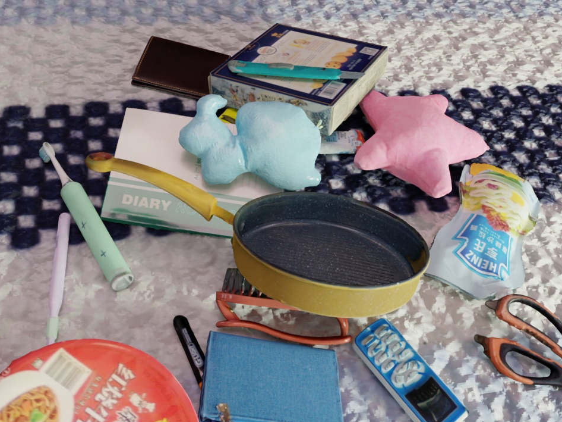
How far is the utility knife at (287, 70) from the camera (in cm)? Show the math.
Opposite edges: (227, 66), (364, 75)
Actual span across the line of sight: about 17.3 cm
Span in pixels = sqrt((364 - 227)^2 + (75 - 66)^2) = 137 px
Focal length: about 550 px
Depth = focal length * actual span / span in pixels = 550 * 17.3 / 137 = 69.5 cm
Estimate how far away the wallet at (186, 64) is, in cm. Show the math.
Opposite edges: (149, 38), (229, 58)
Actual span across the line of sight: about 11.8 cm
Span in pixels = sqrt((229 - 149)^2 + (58 - 38)^2) = 82 px
Depth = focal length * actual span / span in pixels = 550 * 11.8 / 82 = 79.1 cm
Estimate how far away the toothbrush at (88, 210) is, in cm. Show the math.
Opposite edges: (43, 143), (126, 288)
Actual span across the line of sight: about 19.0 cm
Span in pixels = sqrt((126 - 43)^2 + (288 - 143)^2) = 167 px
Depth = focal length * actual span / span in pixels = 550 * 19.0 / 167 = 62.6 cm
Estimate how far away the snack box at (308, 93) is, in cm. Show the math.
Opposite edges: (221, 63), (366, 94)
Actual span across the line of sight: about 20.1 cm
Span in pixels = sqrt((366 - 221)^2 + (94 - 63)^2) = 148 px
Depth = focal length * actual span / span in pixels = 550 * 20.1 / 148 = 74.7 cm
